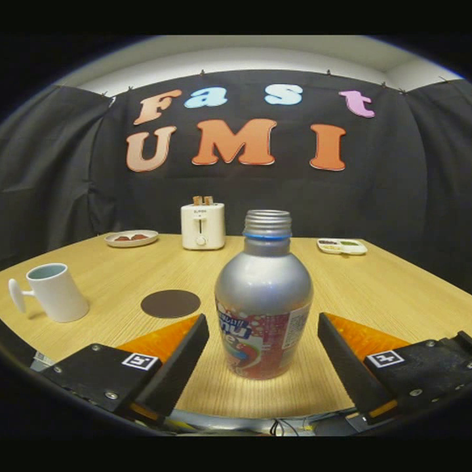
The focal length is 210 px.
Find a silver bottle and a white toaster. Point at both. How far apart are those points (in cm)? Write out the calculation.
Silver bottle: pixel (263, 301), depth ~ 13.4 cm
White toaster: pixel (203, 225), depth ~ 63.1 cm
Gap in the image plane ~ 20.0 cm
Depth gap = 63.1 - 13.4 = 49.7 cm
Total distance = sqrt(gap in the image plane**2 + depth gap**2) = sqrt(20.0**2 + 49.7**2) = 53.6 cm
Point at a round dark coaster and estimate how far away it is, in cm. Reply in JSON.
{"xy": [170, 303], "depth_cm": 31.5}
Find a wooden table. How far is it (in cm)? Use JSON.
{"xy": [389, 295], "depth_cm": 35.6}
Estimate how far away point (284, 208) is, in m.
0.871
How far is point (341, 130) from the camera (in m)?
0.745
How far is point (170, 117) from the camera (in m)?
0.762
